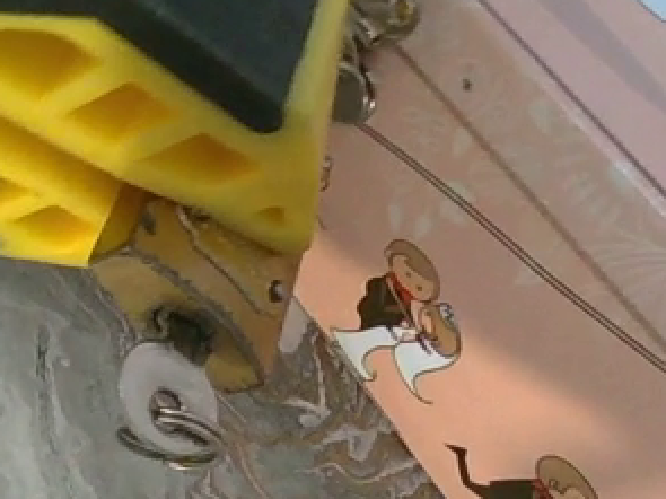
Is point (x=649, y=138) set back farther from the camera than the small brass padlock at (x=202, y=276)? Yes
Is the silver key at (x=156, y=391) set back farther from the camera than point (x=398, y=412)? No
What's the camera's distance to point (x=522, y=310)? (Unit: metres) The camera is 0.158 metres from point (x=522, y=310).
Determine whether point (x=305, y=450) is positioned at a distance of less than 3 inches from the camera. No
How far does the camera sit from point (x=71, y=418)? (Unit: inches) I'd say 6.5 inches.
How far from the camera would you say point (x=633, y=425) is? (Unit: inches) I'd say 5.8 inches.
